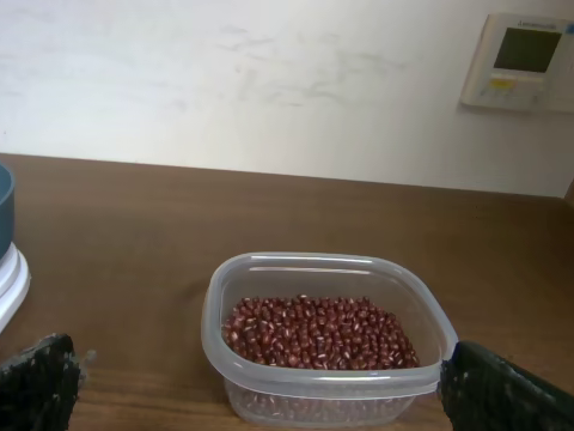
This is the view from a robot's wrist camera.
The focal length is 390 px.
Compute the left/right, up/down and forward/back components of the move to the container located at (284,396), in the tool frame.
Right: 1.0 cm, then down: 12.3 cm, then forward: 9.3 cm.
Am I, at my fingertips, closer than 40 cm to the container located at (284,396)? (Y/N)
Y.
